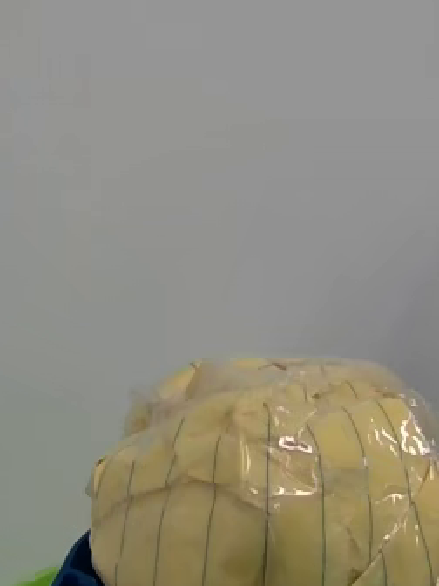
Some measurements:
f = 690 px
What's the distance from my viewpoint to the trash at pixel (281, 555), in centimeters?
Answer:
9.4
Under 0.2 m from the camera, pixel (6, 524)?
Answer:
No
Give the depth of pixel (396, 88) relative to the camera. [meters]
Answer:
0.755
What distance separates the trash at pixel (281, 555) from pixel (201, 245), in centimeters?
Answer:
49.6
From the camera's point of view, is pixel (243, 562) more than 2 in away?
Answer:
Yes
